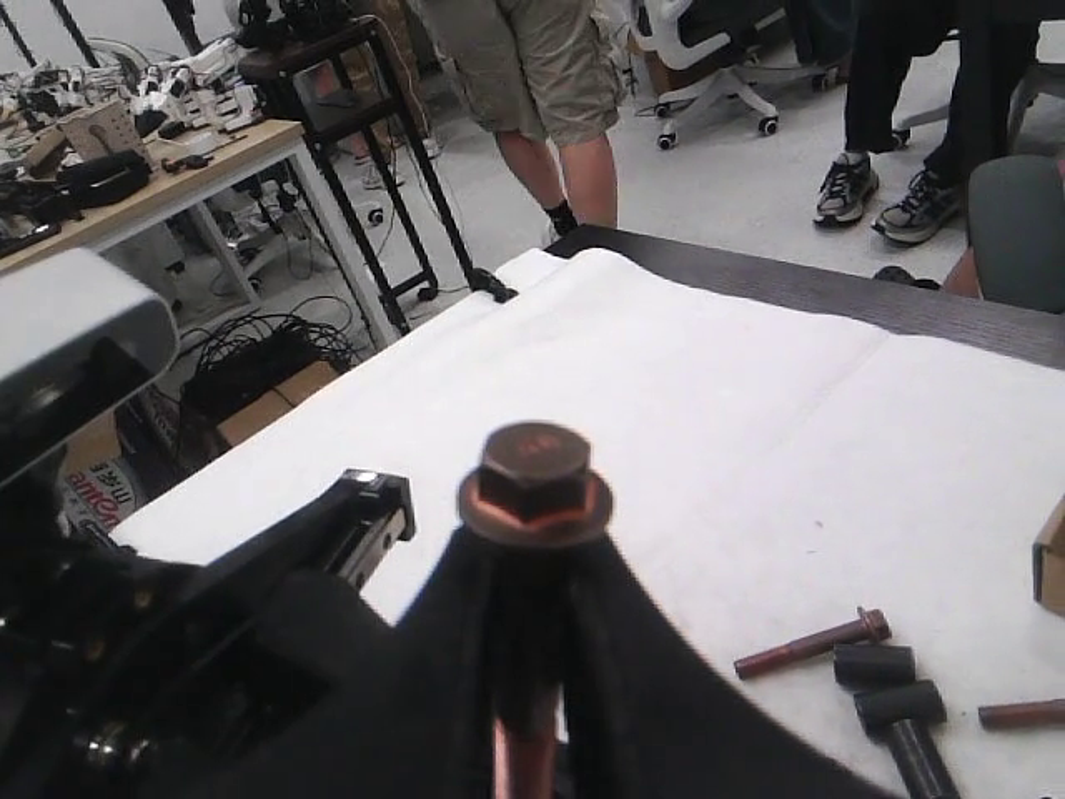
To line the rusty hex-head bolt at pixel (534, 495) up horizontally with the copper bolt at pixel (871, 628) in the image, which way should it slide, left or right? right
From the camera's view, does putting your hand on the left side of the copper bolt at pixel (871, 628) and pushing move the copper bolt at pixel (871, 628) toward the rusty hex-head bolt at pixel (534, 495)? no
